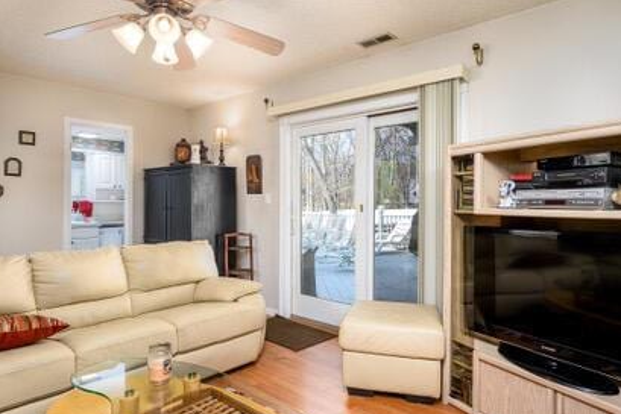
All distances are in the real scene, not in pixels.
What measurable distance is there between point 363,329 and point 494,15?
90.1 inches

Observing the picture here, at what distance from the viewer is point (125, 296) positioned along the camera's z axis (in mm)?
2916

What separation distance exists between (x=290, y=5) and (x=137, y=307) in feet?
7.57

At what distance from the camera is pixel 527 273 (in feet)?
7.02

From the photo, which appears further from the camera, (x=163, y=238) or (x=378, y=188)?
(x=163, y=238)

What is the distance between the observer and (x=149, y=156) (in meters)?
5.21

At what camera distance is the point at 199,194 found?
14.9ft

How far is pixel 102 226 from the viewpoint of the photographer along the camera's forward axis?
6.82 meters

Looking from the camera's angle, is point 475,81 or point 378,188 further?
point 378,188

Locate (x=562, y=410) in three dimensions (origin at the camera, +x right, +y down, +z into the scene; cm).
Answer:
(115, 93, 183)

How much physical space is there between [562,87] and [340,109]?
5.86 feet

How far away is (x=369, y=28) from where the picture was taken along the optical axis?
309 centimetres

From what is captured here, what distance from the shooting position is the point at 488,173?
7.72 feet

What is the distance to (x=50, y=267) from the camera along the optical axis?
261 cm

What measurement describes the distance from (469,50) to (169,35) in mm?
2108

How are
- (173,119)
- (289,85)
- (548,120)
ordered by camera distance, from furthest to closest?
(173,119), (289,85), (548,120)

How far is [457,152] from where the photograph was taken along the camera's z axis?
2437mm

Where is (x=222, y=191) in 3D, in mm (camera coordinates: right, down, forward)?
(-1011, -166, 4771)

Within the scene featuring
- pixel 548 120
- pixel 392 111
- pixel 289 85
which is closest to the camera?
pixel 548 120

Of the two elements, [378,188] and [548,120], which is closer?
[548,120]

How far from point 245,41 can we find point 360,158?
5.58ft

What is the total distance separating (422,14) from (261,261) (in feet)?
9.59

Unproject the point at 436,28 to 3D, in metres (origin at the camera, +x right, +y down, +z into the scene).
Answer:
(0.93, -1.31, 3.08)
